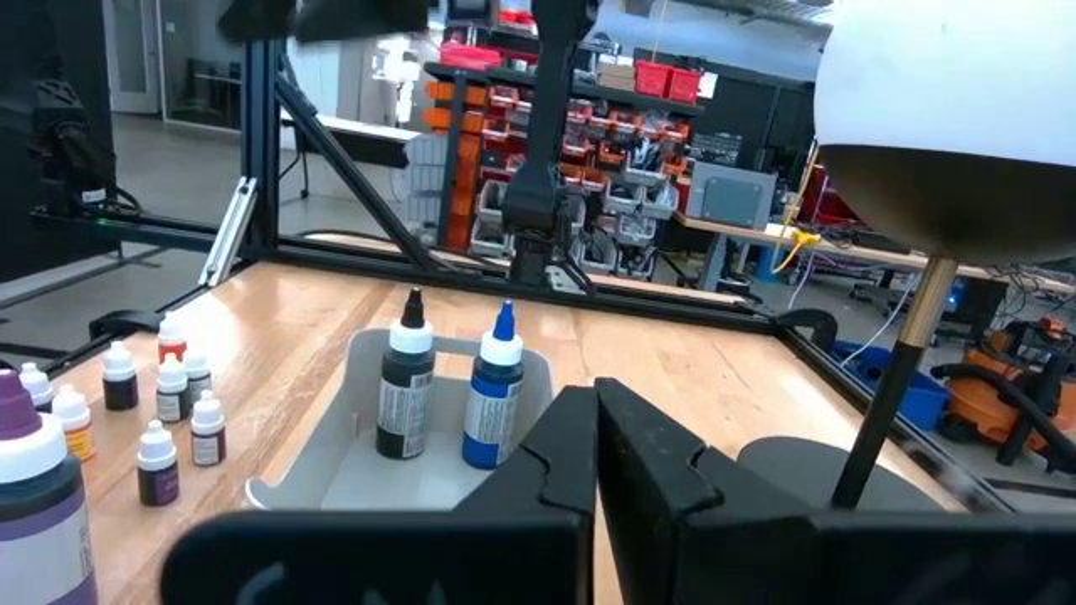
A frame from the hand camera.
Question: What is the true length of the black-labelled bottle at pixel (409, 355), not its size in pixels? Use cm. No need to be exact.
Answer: Judging from the image, the black-labelled bottle at pixel (409, 355) is about 12 centimetres long.

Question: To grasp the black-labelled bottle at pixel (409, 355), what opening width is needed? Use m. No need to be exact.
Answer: The width of the black-labelled bottle at pixel (409, 355) is 0.03 metres.

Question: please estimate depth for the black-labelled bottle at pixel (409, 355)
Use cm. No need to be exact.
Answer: Looking through the camera, the black-labelled bottle at pixel (409, 355) is about 35 centimetres away.

